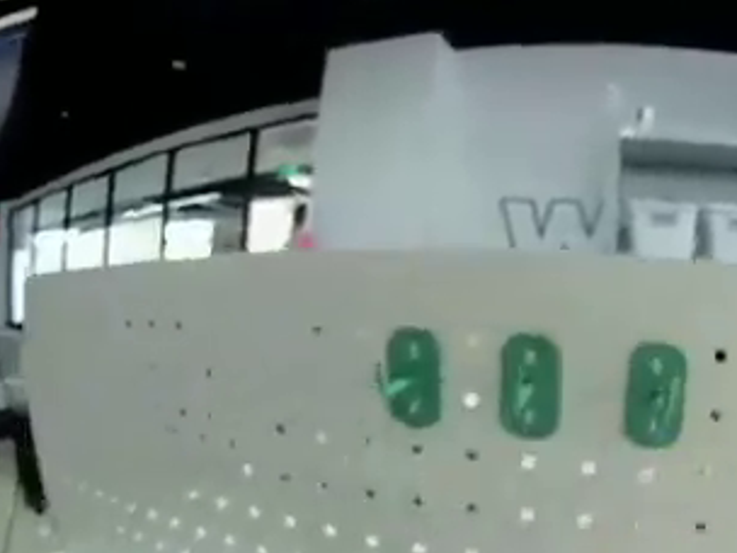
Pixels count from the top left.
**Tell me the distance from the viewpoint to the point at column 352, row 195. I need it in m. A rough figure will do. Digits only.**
2.90

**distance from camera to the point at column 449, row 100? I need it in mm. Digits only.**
2834

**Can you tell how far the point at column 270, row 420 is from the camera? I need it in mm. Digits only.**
261

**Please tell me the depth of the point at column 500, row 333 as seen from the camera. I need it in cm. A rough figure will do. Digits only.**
21

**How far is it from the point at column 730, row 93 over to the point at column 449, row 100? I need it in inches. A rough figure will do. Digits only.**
62

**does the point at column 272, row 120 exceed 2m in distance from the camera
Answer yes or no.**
Yes

